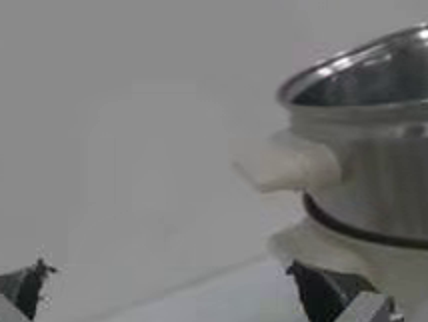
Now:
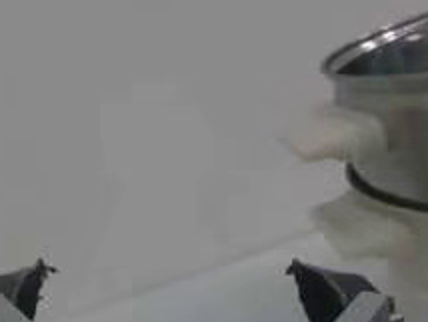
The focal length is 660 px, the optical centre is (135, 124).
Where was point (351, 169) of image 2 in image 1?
[307, 198]
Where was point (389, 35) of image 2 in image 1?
[343, 61]
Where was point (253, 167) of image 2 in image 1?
[213, 189]
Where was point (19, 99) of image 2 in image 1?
out of view
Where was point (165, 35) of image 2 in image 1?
[124, 57]
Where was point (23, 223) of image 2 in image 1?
out of view
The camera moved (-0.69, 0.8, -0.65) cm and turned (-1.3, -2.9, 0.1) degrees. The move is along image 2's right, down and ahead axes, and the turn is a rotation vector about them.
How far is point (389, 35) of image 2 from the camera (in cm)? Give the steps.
Match in image 1: (343, 61)
Lens distortion: small
With the camera's turn undone = (343, 61) rotated by (1.3, 2.9, -0.1) degrees = (381, 44)
Disparity in y = 44 - 35 = 9 px, too small to triangulate
Estimated depth ≈ 47.7 cm
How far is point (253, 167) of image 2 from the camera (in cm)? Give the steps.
Match in image 1: (213, 189)
Lens distortion: small
With the camera's turn undone = (213, 189) rotated by (1.3, 2.9, -0.1) degrees = (247, 174)
Disparity in y = 174 - 167 = 7 px, too small to triangulate
Estimated depth ≈ 70.1 cm
